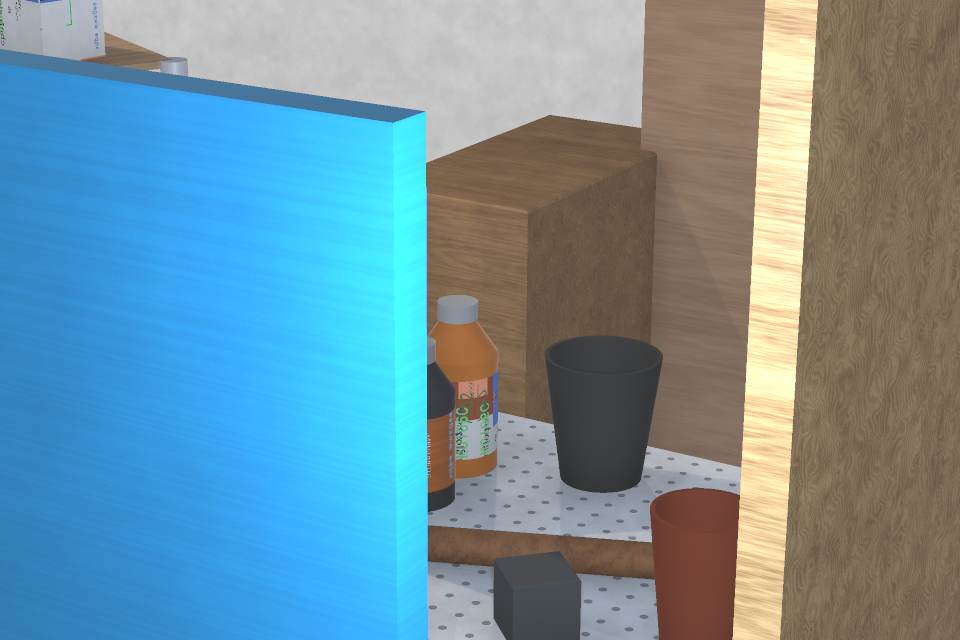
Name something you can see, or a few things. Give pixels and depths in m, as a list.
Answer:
- bottle (470, 383): 1.485 m

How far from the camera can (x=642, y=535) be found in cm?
141.5

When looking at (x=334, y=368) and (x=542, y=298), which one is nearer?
(x=334, y=368)

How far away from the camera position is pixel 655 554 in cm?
121.4

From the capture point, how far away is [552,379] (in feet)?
4.825

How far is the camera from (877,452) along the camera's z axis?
855mm

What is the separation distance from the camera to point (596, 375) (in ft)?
4.730

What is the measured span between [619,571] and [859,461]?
51.9 centimetres

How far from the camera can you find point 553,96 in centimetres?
422.8

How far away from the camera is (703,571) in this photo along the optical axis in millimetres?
1193

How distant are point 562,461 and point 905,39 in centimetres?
73.9

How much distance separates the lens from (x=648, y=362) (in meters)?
1.502

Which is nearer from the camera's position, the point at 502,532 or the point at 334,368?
the point at 334,368

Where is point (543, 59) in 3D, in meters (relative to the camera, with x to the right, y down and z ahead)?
(0.132, -0.543, 4.209)

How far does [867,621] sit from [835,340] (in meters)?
0.161

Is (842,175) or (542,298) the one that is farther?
(542,298)

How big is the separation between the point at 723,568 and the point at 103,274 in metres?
0.547

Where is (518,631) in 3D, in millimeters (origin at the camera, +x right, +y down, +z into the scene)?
(24, 193, 1250)
